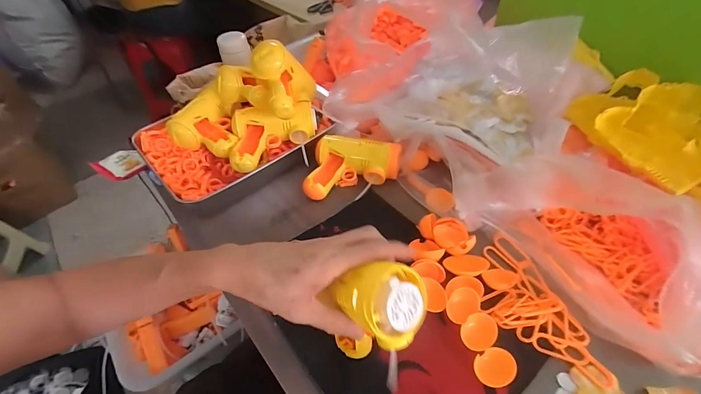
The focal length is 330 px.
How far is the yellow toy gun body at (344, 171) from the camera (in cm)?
52.3
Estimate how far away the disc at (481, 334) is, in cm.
36.2
